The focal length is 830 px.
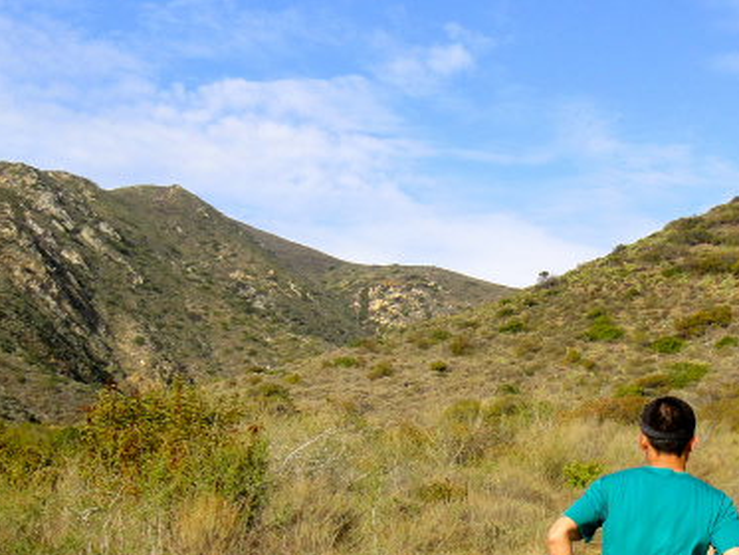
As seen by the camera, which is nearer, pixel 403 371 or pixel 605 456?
pixel 605 456

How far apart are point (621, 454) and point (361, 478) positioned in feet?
22.8

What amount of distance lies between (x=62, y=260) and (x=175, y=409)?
61470 millimetres

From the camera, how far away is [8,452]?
10055 mm

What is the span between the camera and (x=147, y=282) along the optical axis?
75.8m

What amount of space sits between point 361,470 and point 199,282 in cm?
7095

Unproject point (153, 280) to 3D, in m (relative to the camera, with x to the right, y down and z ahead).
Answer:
(-17.89, 0.75, 77.01)

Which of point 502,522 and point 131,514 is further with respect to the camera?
point 502,522

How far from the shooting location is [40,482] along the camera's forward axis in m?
9.07

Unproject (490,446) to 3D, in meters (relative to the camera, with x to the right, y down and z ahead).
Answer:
(2.22, 3.13, 15.02)

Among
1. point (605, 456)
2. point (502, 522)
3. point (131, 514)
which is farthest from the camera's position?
point (605, 456)

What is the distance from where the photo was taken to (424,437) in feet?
47.6

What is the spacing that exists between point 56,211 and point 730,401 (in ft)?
209

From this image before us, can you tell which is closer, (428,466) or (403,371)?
(428,466)

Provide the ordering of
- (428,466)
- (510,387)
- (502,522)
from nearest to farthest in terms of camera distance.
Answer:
(502,522), (428,466), (510,387)

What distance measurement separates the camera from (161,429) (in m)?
9.21

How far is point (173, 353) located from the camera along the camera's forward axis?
6431 centimetres

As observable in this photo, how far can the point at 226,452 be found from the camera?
8717 millimetres

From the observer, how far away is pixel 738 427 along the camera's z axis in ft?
63.7

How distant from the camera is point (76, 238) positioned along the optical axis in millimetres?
74051

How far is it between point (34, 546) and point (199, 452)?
1.91m

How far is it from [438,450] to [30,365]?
37662 mm

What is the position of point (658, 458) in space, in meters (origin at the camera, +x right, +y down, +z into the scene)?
(1.14, 0.71, 3.09)
